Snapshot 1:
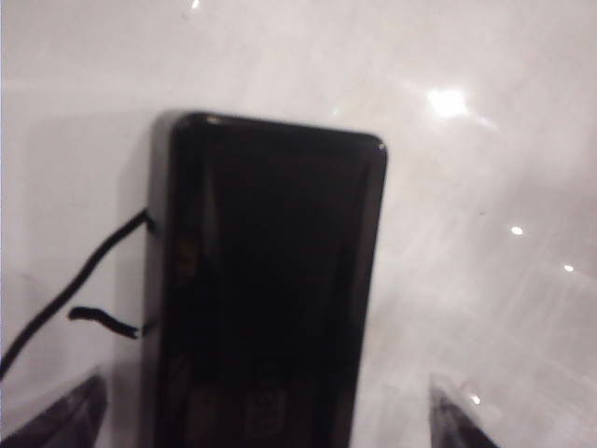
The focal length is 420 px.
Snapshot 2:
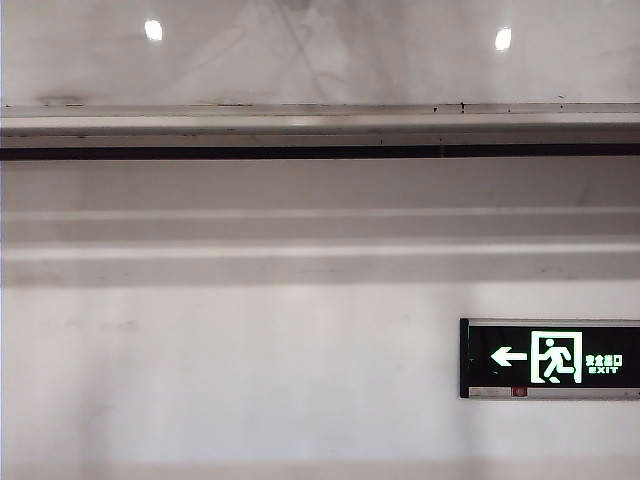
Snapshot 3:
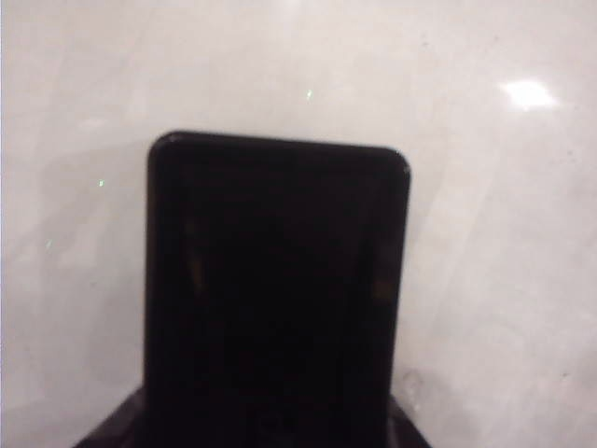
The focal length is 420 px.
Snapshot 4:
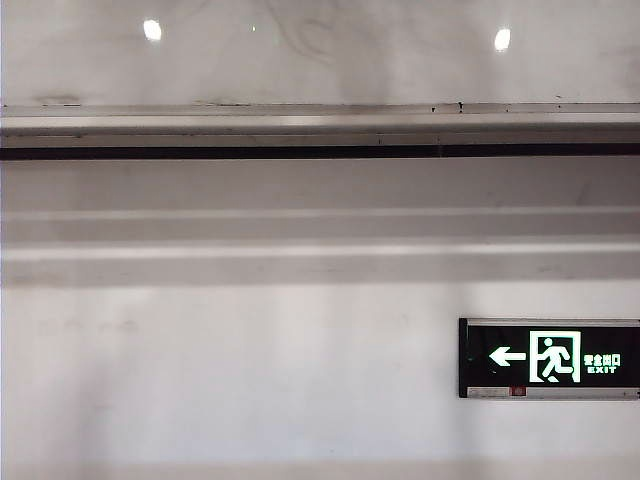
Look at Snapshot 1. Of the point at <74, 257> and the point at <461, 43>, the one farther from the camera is the point at <461, 43>.
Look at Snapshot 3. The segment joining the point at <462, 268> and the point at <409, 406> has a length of 4.3 centimetres.
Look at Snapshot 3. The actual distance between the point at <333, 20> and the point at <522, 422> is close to 13.0 centimetres.
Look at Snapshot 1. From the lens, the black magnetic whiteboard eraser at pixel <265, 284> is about 10.6 centimetres away.
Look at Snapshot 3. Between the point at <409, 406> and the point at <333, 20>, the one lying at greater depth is the point at <409, 406>.
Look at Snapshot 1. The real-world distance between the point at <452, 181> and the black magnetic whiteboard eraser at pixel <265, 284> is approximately 7.8 centimetres.
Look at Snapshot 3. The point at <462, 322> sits 12.2 centimetres from the camera.
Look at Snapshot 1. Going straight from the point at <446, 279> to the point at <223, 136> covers 9.9 centimetres.
